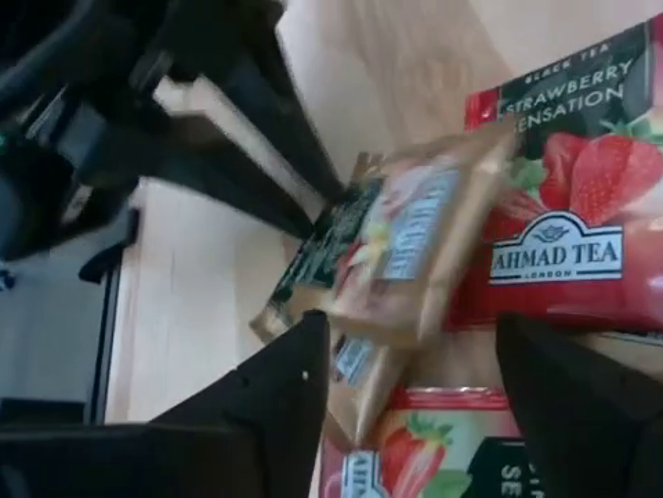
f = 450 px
Prompt: So which is further, the point at [554, 154] or the point at [373, 83]?
Response: The point at [373, 83].

Prompt: Estimate, in the real 3D scene, the distance from the point at [361, 471] to the point at [554, 154].
Response: 0.097 m.

Prompt: Order the point at [586, 129] and the point at [235, 100] by distance to the camera: which is closest?
Response: The point at [586, 129].

Prompt: How far from the point at [474, 93] is the point at [586, 129]?
Response: 0.043 m.

Prompt: What's the length of the vector from the point at [497, 122] to the point at [373, 83]?
Response: 0.069 m.

Prompt: From this vantage point, how far off is the point at [497, 122]?
Response: 0.122 m.

Prompt: Tell me how far into the scene the point at [474, 93] sits, measured from the camera.
Response: 0.139 m.

